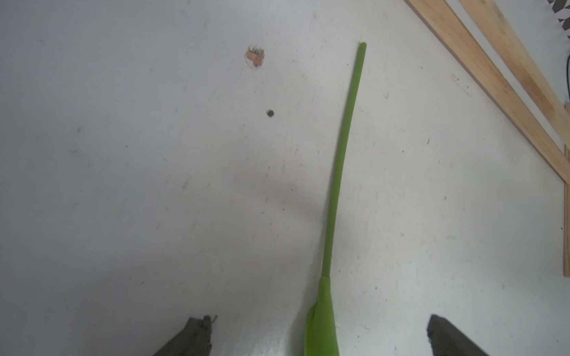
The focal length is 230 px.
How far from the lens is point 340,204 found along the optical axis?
14.1 centimetres

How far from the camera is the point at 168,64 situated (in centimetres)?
11.5

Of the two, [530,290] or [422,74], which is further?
[530,290]

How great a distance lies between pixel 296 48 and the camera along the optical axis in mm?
147

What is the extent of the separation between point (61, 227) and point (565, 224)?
1.741 feet

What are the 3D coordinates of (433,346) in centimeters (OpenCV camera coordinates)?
(5.4, 5.8, 7.5)

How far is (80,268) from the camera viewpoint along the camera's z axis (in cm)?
9.1

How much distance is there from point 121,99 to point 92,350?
0.091 m

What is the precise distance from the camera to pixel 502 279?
208 mm

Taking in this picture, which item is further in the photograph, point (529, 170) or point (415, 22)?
point (529, 170)

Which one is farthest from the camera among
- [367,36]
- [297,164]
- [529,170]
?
[529,170]

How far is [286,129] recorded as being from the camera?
135 mm

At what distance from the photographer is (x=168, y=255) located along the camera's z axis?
0.333 feet

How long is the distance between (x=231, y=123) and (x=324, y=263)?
88 millimetres

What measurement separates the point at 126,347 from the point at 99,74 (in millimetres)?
102

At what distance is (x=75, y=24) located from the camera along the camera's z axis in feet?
0.342

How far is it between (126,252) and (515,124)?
0.382 metres

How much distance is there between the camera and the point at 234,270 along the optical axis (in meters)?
0.110

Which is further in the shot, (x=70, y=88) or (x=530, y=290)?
(x=530, y=290)

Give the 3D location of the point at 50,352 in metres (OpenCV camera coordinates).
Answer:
(-0.080, 0.056, 0.083)

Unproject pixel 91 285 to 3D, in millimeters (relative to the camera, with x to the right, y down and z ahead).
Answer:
(-72, 38, 91)

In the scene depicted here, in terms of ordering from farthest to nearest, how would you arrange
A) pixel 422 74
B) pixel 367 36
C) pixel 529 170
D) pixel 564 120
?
pixel 529 170 > pixel 564 120 > pixel 422 74 > pixel 367 36

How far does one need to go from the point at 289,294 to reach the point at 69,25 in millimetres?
144
